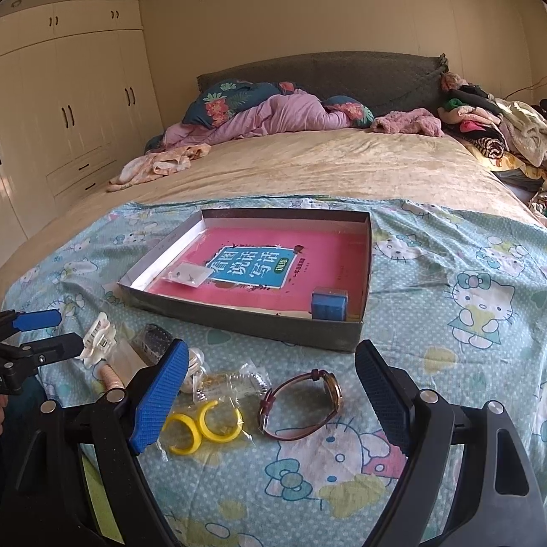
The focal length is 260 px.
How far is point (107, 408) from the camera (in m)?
0.064
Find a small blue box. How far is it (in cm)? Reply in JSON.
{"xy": [328, 302], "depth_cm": 21.7}
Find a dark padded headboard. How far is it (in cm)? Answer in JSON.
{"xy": [387, 82], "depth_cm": 136.7}
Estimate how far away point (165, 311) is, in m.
0.290
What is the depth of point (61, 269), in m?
0.451
